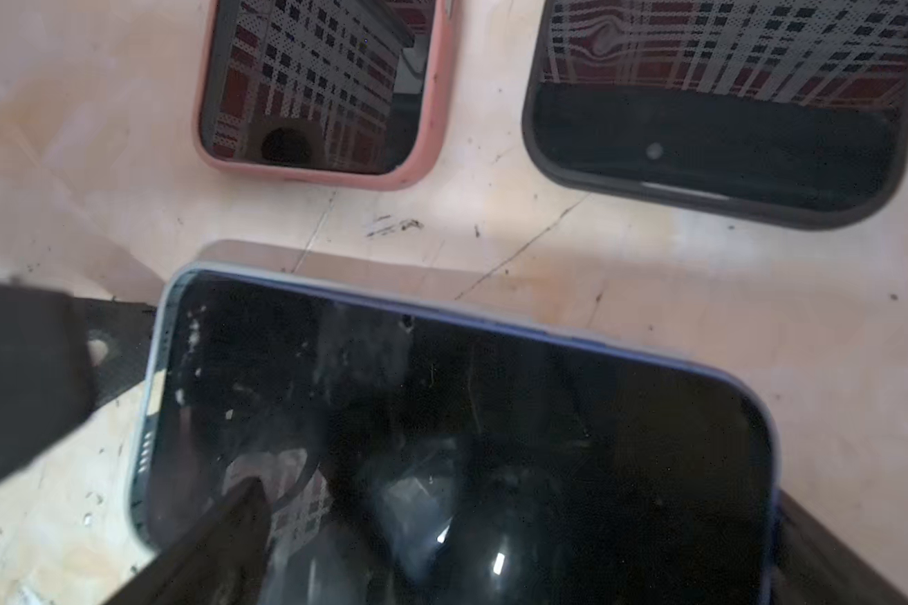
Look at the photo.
Approach-axis distance from fingertips to the pink-cased phone, please. Answer in millimetres. Leave out the unit. -> 59
Must the jaws be moved left so they line up with the pink-cased phone? -> Yes.
